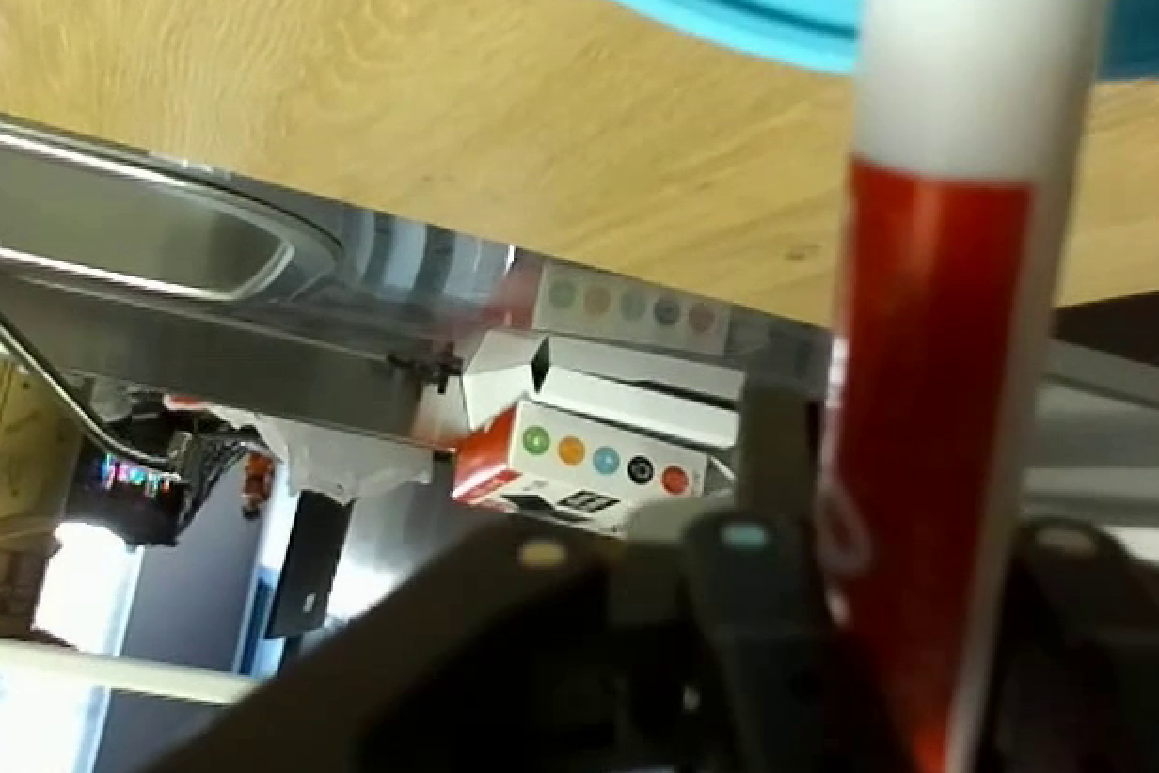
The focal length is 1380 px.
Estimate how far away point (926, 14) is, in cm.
11.0
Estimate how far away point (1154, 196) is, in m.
0.412
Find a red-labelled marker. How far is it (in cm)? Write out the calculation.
Pixel: (949, 369)
Edges: (833, 348), (1039, 367)
Span in the image = √((1039 - 833)² + (367 - 348)²) = 207 px
Real span ≈ 1.8 cm
Depth = focal length · real span / span in the image = 1380 · 1.8 / 207 = 12.0 cm
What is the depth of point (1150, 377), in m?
0.739
